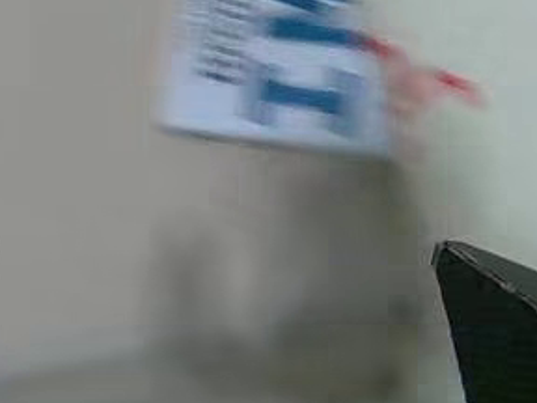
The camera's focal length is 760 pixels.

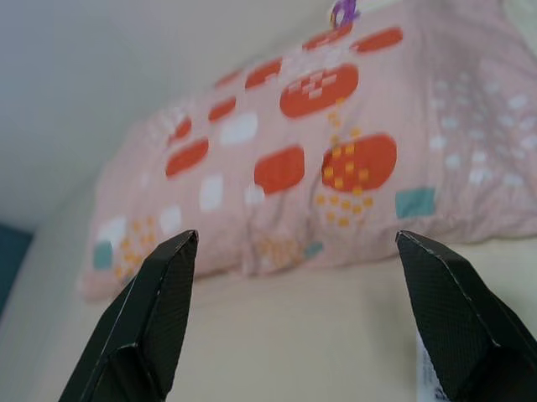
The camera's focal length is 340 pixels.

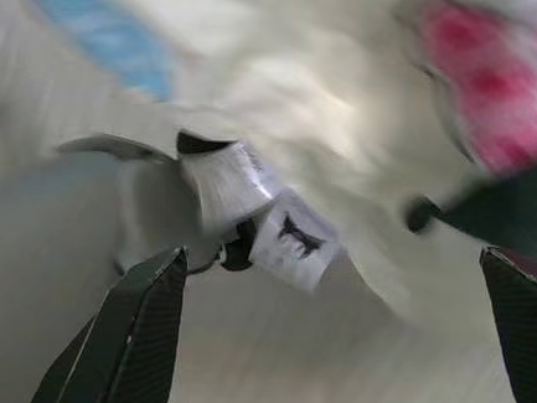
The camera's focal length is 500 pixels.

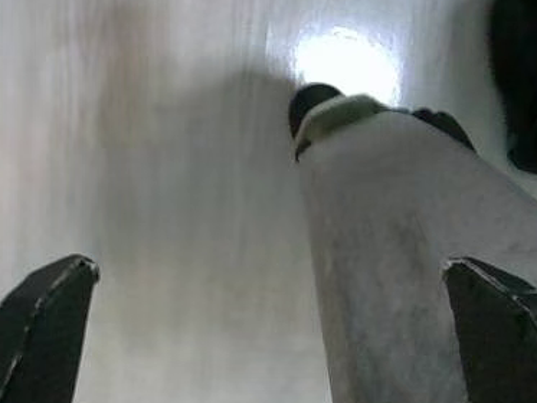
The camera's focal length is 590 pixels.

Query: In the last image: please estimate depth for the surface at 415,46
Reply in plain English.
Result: About 57.5 cm from the camera.
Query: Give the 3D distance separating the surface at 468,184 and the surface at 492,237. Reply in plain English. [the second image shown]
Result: It's about 6.3 cm.
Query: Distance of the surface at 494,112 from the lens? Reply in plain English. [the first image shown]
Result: Close to 28.0 cm.
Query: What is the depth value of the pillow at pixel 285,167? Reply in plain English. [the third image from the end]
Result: The camera is 36.1 cm from the pillow at pixel 285,167.
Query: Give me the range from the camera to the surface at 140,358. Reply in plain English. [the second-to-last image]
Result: The surface at 140,358 sits about 8.1 cm away.
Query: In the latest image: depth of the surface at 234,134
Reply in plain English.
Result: Estimated at 59.2 cm.
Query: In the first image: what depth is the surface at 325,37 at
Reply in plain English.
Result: Maybe 28.6 cm.
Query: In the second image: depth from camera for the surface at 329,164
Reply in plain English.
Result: Looks like 34.0 cm.
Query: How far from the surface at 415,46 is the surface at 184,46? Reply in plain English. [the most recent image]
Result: Just about 22.2 cm.
